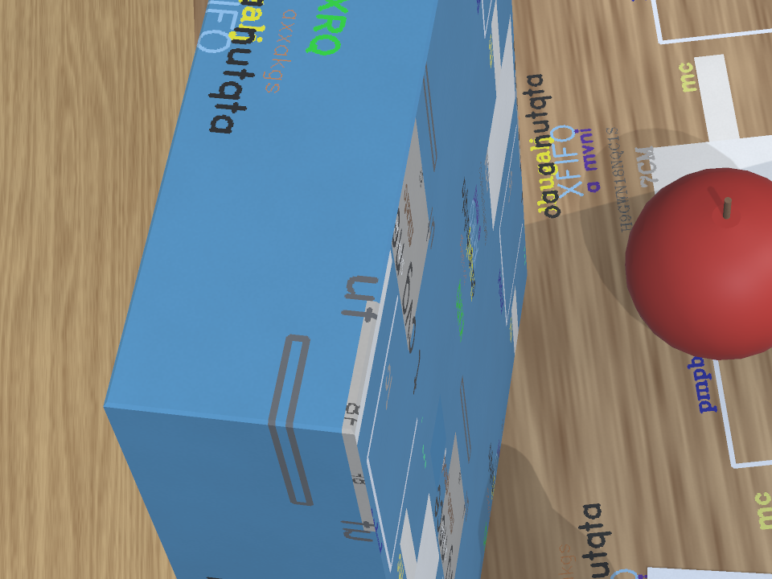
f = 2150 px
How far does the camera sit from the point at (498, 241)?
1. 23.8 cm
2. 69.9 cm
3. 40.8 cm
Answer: 2
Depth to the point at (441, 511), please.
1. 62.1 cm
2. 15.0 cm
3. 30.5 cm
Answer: 1
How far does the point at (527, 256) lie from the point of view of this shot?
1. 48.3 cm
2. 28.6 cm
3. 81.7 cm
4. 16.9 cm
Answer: 3
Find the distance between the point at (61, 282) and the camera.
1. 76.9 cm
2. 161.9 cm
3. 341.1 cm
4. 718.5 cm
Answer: 2
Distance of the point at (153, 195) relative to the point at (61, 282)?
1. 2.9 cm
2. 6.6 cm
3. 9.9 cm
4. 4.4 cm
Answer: 3
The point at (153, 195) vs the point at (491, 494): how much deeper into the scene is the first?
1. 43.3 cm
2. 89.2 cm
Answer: 2
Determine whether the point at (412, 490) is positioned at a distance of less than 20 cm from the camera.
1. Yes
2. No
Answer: 2
